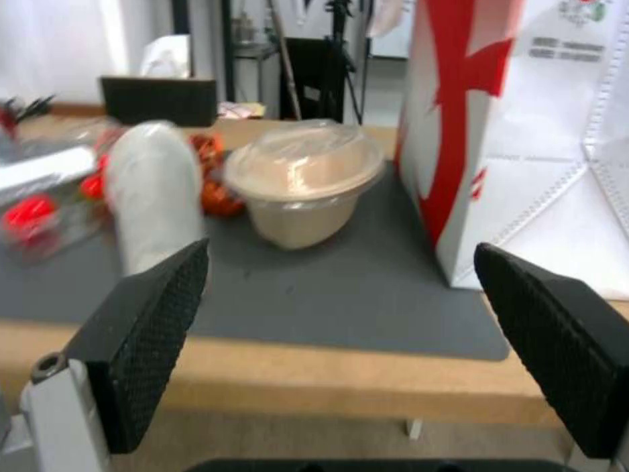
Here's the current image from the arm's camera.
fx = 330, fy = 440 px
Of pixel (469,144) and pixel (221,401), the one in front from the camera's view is pixel (221,401).
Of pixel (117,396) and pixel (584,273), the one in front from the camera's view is pixel (117,396).
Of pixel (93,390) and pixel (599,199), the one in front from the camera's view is pixel (93,390).
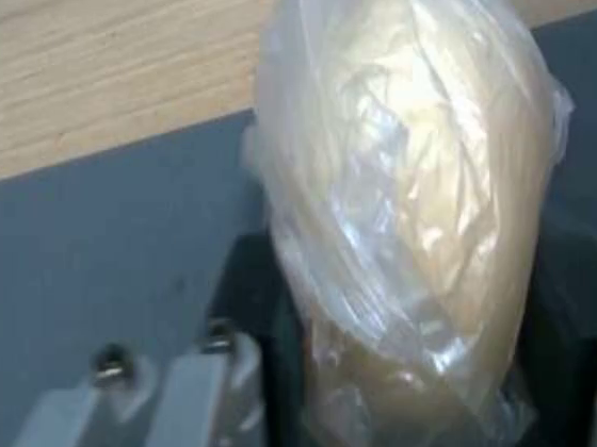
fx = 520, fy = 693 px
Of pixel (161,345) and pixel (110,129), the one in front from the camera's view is pixel (161,345).
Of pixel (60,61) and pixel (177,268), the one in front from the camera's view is pixel (177,268).
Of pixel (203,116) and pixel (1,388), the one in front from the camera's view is pixel (1,388).
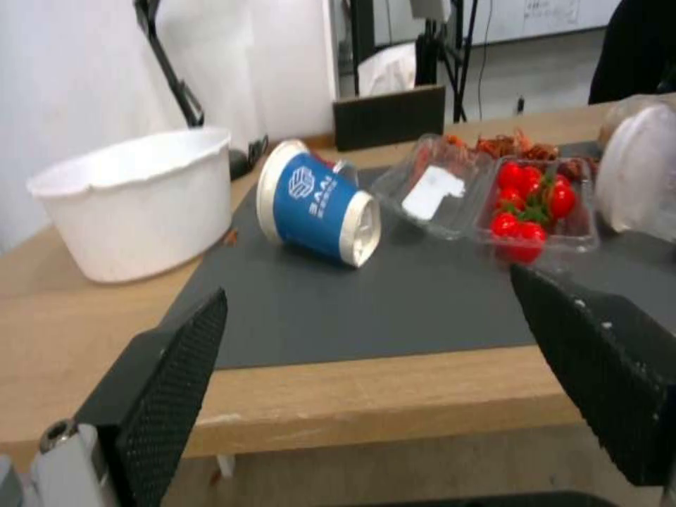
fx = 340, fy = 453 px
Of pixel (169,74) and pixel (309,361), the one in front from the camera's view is pixel (309,361).
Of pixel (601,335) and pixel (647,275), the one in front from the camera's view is pixel (601,335).
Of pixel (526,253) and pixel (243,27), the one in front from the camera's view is pixel (526,253).
